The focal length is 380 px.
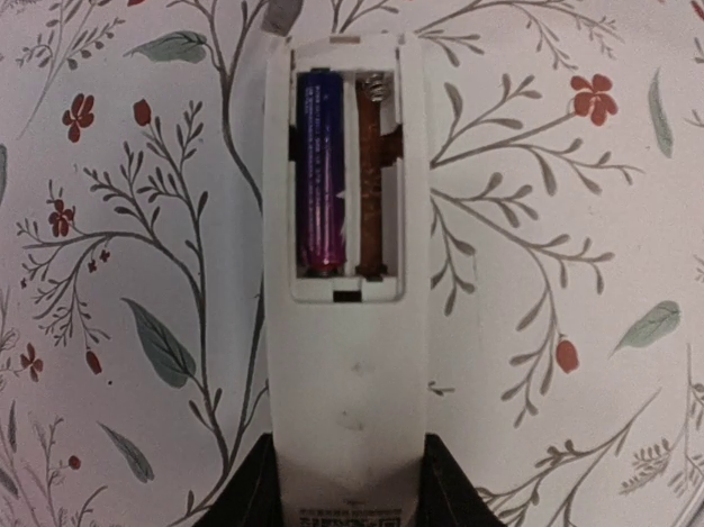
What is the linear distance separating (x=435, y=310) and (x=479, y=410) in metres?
0.032

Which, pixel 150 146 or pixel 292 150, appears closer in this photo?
pixel 292 150

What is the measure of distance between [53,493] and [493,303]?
0.623 ft

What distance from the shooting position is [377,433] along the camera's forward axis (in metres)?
0.079

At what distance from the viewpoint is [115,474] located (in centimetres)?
10.7

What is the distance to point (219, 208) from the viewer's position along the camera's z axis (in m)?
0.101

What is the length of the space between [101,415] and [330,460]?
0.086 meters

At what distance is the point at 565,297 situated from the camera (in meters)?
0.096

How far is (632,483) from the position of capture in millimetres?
97

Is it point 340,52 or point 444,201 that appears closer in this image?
point 340,52

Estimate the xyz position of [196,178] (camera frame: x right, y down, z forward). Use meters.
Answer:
(-0.044, -0.024, 0.101)

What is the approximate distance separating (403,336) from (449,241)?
0.105 feet

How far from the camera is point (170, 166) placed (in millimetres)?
101

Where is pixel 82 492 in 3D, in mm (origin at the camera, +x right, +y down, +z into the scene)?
(-108, 93, 109)

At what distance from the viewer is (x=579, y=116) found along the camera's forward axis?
9.4 centimetres

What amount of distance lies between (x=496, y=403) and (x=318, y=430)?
0.052 m

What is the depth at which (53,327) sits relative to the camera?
10.6 cm

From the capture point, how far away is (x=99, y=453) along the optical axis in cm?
10.7

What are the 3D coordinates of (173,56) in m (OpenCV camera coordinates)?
(-0.056, -0.065, 0.100)

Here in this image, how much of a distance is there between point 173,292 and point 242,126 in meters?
0.051
